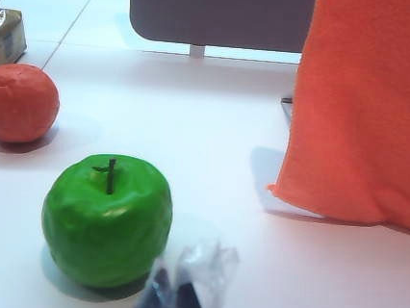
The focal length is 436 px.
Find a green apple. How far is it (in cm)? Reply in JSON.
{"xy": [107, 220], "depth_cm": 24.6}
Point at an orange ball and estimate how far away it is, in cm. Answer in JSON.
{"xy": [14, 102], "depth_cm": 37.2}
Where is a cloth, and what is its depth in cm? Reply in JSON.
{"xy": [407, 74], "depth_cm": 31.0}
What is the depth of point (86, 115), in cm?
47.0
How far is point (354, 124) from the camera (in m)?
0.325
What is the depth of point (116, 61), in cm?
60.9
